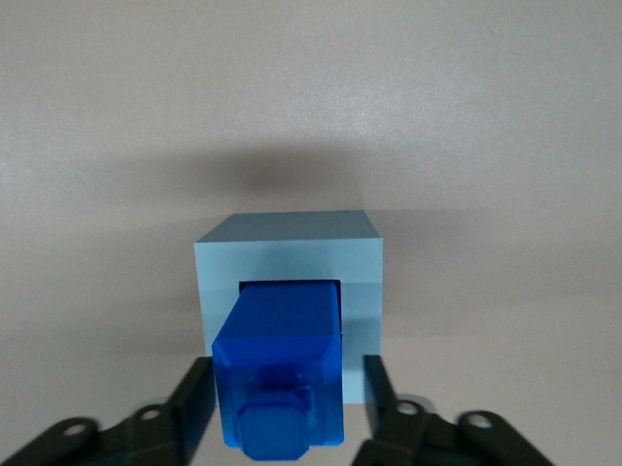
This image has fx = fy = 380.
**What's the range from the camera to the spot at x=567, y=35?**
0.228 metres

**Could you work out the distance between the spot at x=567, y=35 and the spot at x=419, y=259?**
0.166 metres

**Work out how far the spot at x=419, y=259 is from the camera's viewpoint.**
0.260 metres

